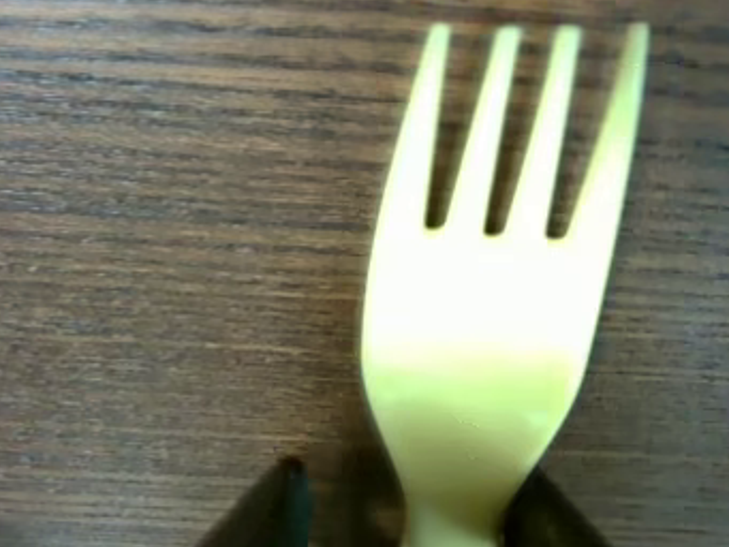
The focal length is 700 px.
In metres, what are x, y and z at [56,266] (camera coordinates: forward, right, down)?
(0.082, -0.035, -0.001)

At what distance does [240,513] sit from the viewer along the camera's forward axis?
0.08m

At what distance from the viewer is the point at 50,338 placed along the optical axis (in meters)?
0.09

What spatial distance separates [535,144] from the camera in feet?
0.23

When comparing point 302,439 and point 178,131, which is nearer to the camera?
point 178,131

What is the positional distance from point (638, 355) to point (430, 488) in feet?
0.10

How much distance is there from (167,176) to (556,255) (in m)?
0.04

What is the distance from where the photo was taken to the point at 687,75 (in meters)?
0.07

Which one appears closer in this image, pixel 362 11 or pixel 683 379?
pixel 362 11

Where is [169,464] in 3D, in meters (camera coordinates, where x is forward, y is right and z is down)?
(0.097, -0.026, 0.026)

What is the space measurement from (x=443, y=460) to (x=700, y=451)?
37 millimetres

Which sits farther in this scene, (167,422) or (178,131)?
(167,422)

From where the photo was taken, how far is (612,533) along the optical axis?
0.330 feet

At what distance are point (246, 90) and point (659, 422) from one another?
0.216 ft

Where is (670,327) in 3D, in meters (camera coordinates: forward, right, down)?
(0.081, 0.037, 0.007)

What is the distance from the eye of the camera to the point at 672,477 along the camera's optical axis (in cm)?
9.4

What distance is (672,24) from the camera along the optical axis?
0.208 ft

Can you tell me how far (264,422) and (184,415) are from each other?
1.0cm

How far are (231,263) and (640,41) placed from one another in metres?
0.05

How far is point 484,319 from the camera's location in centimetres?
7.4

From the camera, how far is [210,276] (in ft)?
0.27
